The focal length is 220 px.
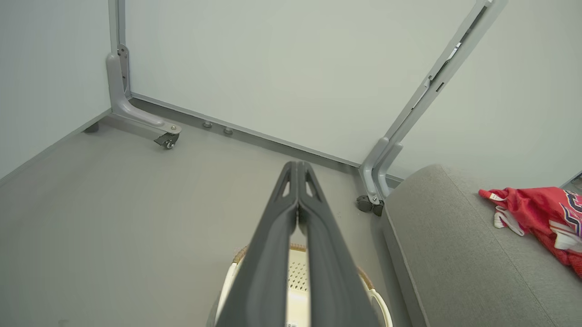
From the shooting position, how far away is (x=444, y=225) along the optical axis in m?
0.508

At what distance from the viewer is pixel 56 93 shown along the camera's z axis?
1.520ft

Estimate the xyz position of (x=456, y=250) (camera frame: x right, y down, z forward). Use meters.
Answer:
(0.352, 0.200, 0.462)

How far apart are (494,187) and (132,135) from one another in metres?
1.075

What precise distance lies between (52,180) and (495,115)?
1.409 metres

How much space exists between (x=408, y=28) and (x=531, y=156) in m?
0.834

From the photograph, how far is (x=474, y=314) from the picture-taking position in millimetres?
386

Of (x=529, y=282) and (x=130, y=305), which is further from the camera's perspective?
(x=130, y=305)

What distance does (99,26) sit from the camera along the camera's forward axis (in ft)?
1.679

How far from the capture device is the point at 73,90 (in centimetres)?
50.6

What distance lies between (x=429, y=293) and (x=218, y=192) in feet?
1.972

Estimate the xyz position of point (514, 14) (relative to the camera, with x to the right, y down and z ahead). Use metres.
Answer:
(0.660, -0.421, 0.612)

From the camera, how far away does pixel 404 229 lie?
0.614 meters

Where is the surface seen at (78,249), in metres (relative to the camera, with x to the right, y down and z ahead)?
(-0.453, 0.198, 0.448)

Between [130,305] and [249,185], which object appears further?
[249,185]

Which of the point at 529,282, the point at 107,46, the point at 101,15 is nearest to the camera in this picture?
the point at 529,282

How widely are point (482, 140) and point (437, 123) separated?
0.745 feet

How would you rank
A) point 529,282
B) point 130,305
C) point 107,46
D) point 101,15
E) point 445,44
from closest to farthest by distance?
point 529,282, point 130,305, point 101,15, point 107,46, point 445,44

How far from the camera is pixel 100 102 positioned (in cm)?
61.0

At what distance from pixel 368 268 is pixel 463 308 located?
0.274m

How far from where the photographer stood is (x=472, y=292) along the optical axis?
404 mm

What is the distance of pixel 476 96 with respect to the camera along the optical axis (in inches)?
30.15

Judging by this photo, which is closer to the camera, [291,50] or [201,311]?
[201,311]
